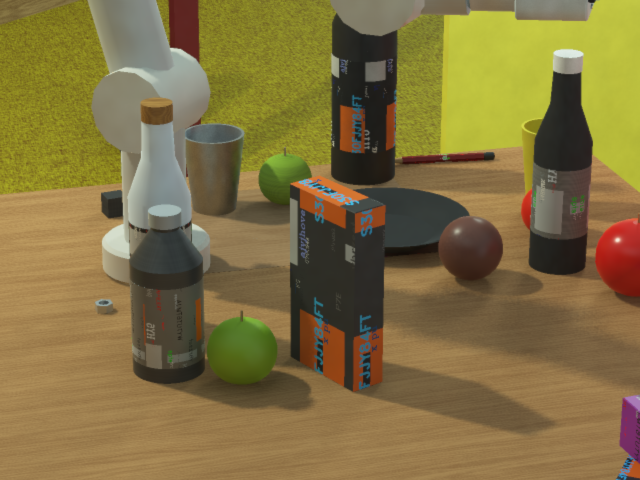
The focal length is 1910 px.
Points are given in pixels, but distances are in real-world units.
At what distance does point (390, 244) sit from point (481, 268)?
5.65 inches

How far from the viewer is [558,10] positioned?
1.620 m

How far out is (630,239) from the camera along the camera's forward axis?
1.901 metres

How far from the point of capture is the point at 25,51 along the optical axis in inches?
232.88

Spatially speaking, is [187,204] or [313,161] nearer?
[187,204]

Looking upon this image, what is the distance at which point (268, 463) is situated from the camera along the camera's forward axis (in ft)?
5.287

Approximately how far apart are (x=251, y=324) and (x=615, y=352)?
35.5 centimetres

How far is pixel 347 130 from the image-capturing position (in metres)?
2.215

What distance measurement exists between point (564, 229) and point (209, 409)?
1.543 ft

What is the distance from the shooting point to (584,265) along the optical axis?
6.577 ft

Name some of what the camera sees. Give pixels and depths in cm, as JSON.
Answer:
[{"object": "pencil", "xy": [445, 158], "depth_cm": 230.5}, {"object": "box", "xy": [337, 282], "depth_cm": 171.5}]

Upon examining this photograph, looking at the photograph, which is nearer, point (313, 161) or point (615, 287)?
point (615, 287)

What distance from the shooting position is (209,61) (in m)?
5.823

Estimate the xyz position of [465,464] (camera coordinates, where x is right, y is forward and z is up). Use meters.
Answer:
(0.123, 1.611, -0.190)

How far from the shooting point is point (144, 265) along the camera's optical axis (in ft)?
5.628

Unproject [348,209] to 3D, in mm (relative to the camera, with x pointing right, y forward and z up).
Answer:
(25, 1677, 27)

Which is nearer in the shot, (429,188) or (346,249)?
(346,249)

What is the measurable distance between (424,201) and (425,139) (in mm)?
3024
